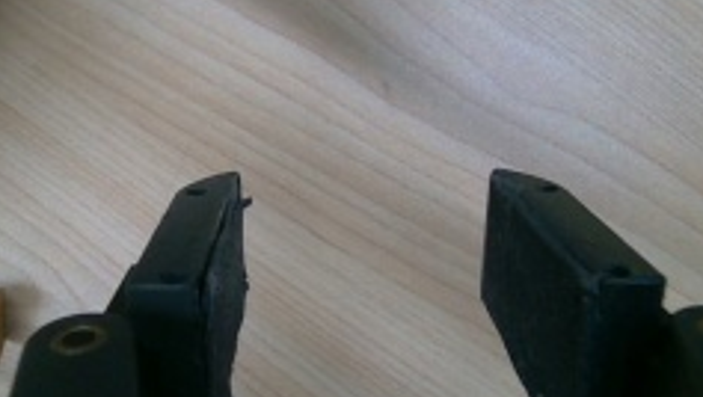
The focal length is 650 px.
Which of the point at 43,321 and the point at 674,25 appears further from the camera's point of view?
the point at 674,25

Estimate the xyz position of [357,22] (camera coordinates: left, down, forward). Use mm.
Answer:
(-1, -52, 190)

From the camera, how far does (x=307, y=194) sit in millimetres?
187

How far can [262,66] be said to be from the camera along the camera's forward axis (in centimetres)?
18.5

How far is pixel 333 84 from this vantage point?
18.9 centimetres

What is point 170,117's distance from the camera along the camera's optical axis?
0.181m

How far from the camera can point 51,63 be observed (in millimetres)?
176

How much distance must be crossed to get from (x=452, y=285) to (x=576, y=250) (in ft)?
0.381

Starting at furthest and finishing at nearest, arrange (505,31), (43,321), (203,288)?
(505,31)
(43,321)
(203,288)

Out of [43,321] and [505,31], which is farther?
[505,31]

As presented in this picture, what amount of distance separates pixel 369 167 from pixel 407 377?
0.063 metres

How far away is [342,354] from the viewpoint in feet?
0.619

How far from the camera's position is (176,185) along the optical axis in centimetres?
18.2

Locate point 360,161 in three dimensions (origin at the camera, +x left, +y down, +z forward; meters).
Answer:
(-0.002, -0.011, 0.190)

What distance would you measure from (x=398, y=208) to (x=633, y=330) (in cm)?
11.9

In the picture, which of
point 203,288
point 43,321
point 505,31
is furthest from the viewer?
point 505,31

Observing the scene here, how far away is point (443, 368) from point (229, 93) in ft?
0.335

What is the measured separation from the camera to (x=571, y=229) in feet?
0.278

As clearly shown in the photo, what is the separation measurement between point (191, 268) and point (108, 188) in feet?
0.377

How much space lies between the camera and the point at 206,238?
0.084m

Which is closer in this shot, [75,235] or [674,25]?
[75,235]

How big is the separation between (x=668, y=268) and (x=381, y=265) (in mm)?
90

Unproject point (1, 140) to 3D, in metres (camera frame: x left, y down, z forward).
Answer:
(0.098, -0.016, 0.174)
